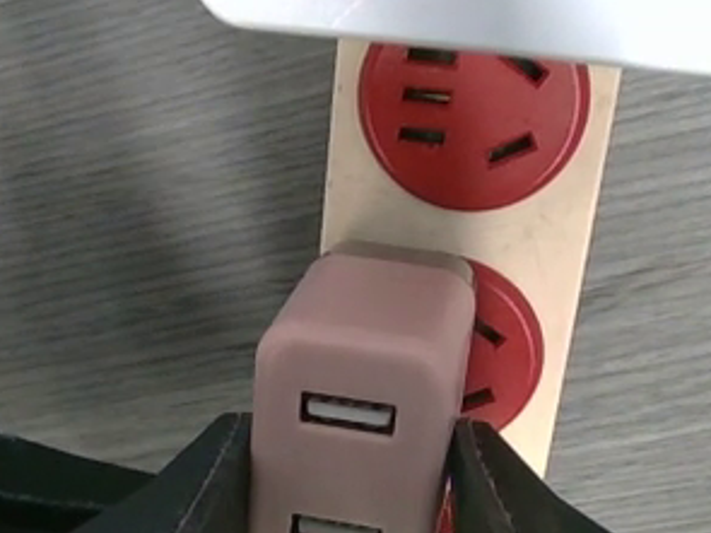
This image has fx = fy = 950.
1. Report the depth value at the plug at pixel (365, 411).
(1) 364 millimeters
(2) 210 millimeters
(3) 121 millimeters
(3) 121 millimeters
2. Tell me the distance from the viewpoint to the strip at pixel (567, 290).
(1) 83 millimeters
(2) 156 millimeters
(2) 156 millimeters
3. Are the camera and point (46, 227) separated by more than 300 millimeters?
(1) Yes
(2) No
(2) No
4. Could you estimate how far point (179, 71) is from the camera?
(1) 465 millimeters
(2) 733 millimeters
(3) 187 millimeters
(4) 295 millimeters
(3) 187 millimeters
